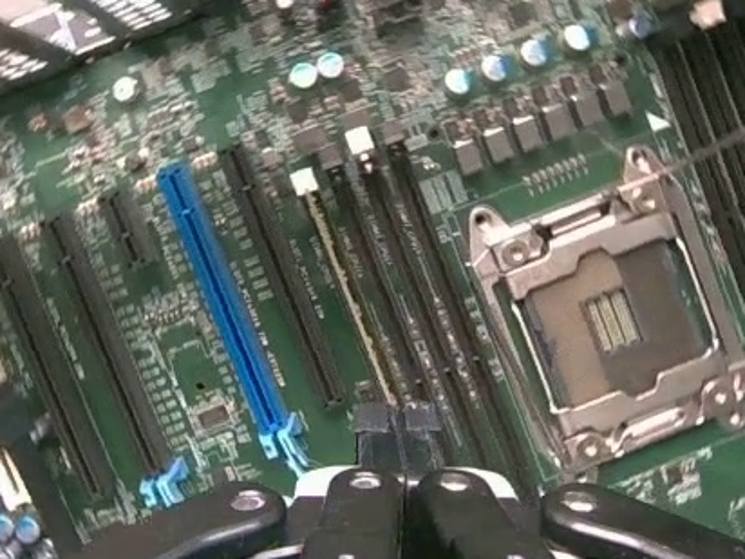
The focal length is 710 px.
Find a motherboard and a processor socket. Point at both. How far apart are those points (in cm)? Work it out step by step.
Motherboard: at (449, 187), depth: about 23.4 cm
Processor socket: at (613, 326), depth: about 23.6 cm
Gap across the image: about 7.2 cm
Depth gap = 23.6 - 23.4 = 0.2 cm
Distance = sqrt(gap across the image^2 + depth gap^2) = sqrt(7.2^2 + 0.2^2) = 7.2 cm
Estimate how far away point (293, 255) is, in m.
0.23
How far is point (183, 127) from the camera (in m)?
0.23
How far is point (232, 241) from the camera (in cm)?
23.3
